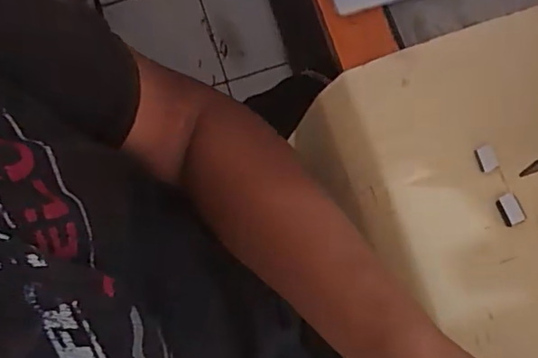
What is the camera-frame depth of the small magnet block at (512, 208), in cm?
39.0
